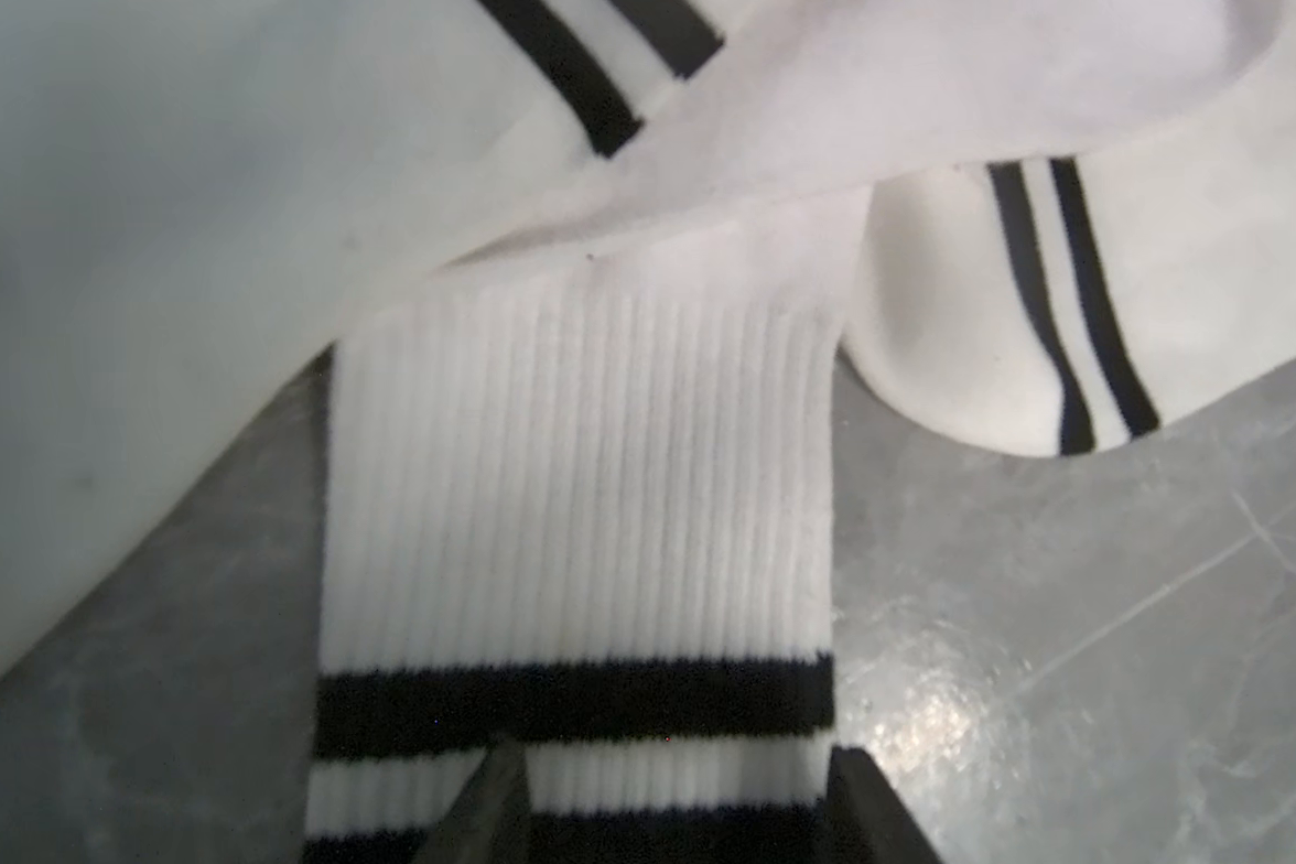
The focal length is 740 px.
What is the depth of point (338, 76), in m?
0.10
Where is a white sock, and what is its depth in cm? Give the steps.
Pixel: (575, 572)
Opposite edges: (323, 597), (830, 612)
Apparent size = sqrt((830 - 323)**2 + (612 - 597)**2) = 507 px
Physical size ~ 7.0 cm
Distance = focal length * physical size / apparent size = 740 * 7.0 / 507 = 10.2 cm
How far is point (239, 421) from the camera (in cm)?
9.8
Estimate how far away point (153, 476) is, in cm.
9.5
